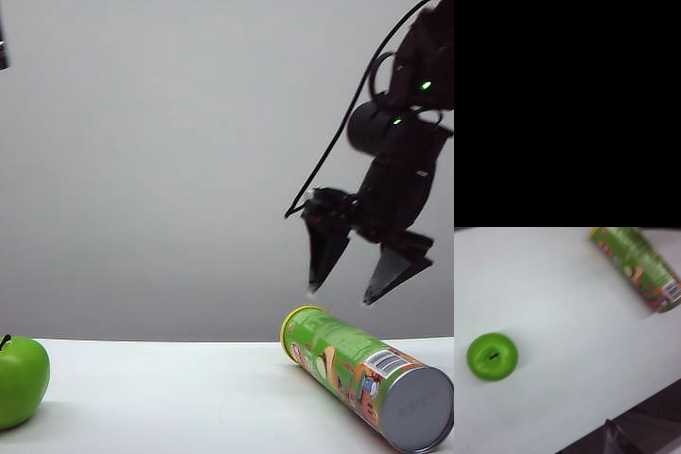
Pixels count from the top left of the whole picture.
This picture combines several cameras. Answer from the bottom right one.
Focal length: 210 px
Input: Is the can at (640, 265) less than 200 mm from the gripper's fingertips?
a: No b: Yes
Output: a
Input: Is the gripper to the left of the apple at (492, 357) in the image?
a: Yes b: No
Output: b
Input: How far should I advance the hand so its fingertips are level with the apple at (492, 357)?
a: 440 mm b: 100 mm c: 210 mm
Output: c
